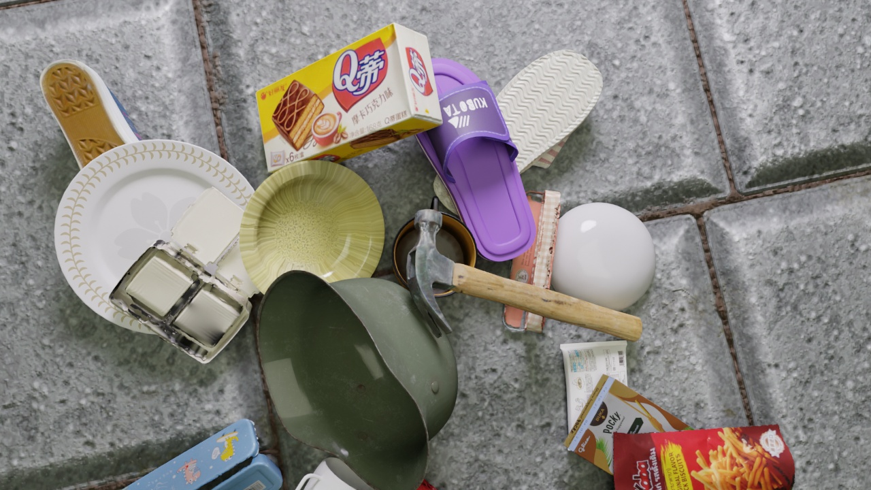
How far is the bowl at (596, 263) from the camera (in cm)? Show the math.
Endpoints: (603, 202), (603, 306)
True size ≈ 13.5 cm
Apparent size = 306 - 202 = 104 px
Focal length ≈ 620 px
Distance = focal length * true size / apparent size = 620 * 13.5 / 104 = 80.5 cm
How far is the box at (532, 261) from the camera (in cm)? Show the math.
Endpoints: (544, 190), (521, 331)
True size ≈ 18.3 cm
Apparent size = sqrt((544 - 521)^2 + (331 - 190)^2) = 143 px
Distance = focal length * true size / apparent size = 620 * 18.3 / 143 = 79.3 cm
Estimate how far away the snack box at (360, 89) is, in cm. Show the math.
Endpoints: (261, 130), (432, 69)
True size ≈ 21.6 cm
Apparent size = sqrt((432 - 261)^2 + (130 - 69)^2) = 182 px
Distance = focal length * true size / apparent size = 620 * 21.6 / 182 = 73.6 cm
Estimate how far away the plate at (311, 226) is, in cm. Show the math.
Endpoints: (240, 226), (384, 226)
True size ≈ 17.9 cm
Apparent size = 384 - 240 = 144 px
Distance = focal length * true size / apparent size = 620 * 17.9 / 144 = 77.1 cm
